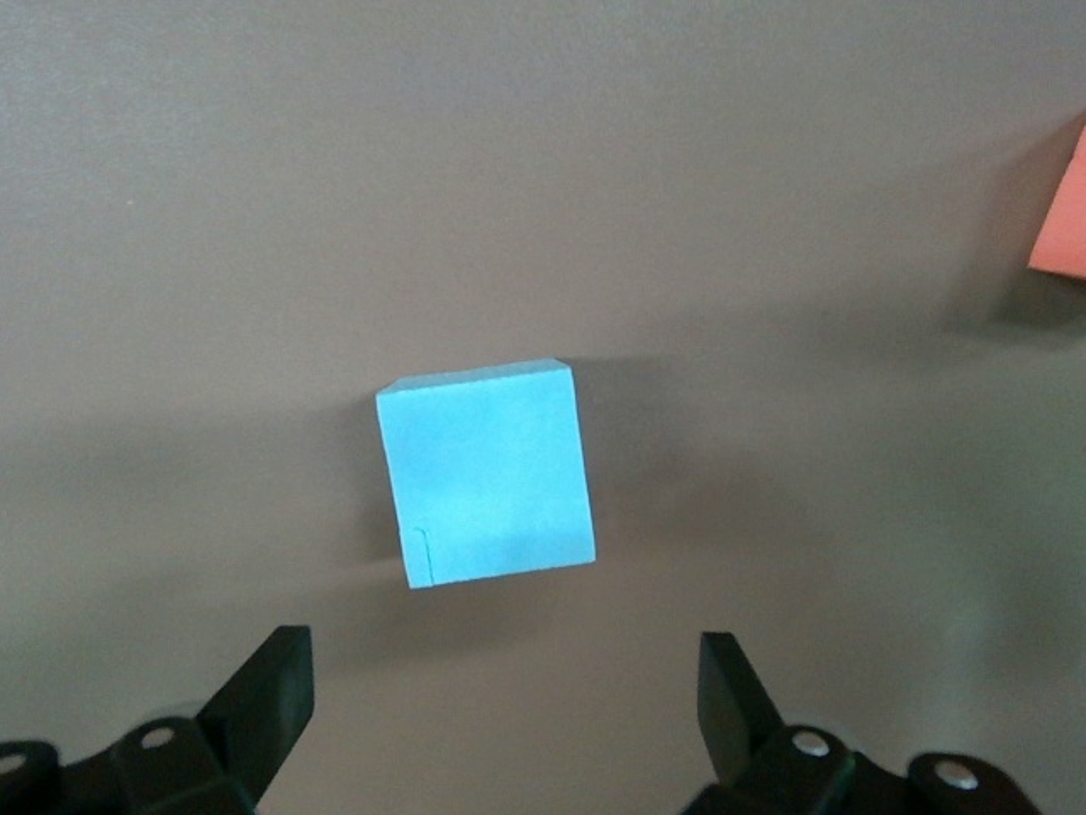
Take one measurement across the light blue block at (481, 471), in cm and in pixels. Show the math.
Real size ~ 5.7 cm
Opposite edges: (392, 485), (583, 457)
Size in pixels = sqrt((583 - 392)**2 + (485 - 457)**2) = 193 px
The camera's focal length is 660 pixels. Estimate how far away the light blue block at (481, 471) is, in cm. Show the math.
Distance = focal length * real size / size in pixels = 660 * 5.7 / 193 = 19.5 cm
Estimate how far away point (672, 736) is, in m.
0.313
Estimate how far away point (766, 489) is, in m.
0.277
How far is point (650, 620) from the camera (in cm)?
29.2
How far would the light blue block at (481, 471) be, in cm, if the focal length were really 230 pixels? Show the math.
Distance = focal length * real size / size in pixels = 230 * 5.7 / 193 = 6.8 cm
